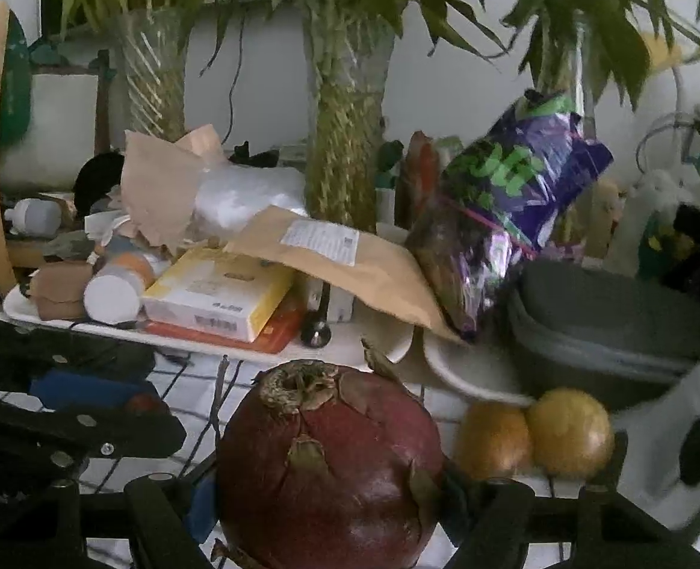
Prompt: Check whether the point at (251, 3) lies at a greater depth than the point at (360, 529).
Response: Yes.

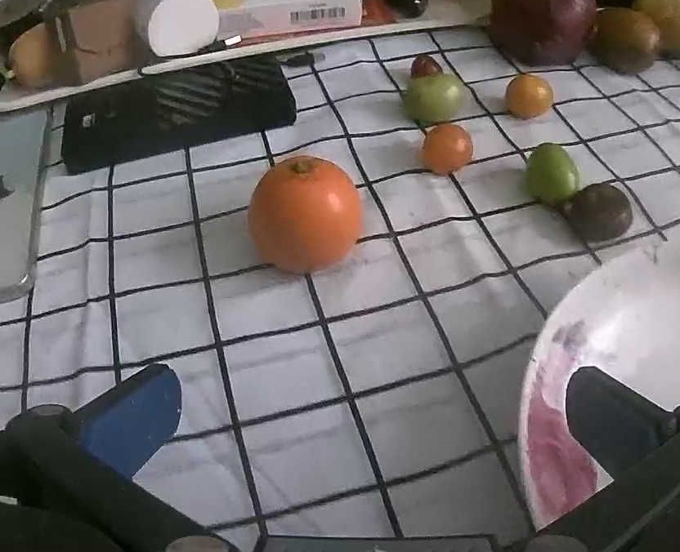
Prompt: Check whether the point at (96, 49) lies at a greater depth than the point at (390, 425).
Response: Yes.

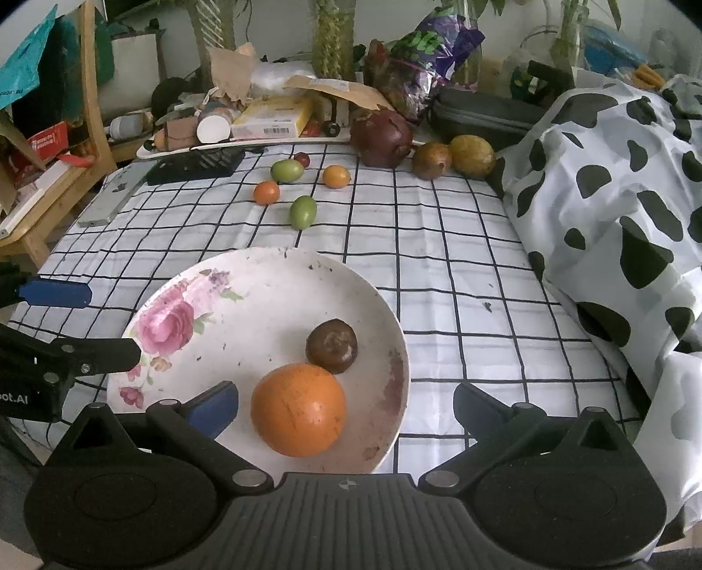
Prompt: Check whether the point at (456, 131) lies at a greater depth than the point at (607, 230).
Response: Yes.

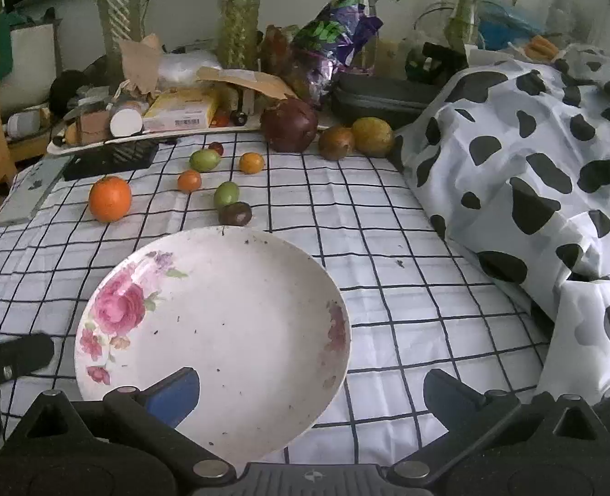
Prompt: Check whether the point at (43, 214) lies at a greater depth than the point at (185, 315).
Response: Yes.

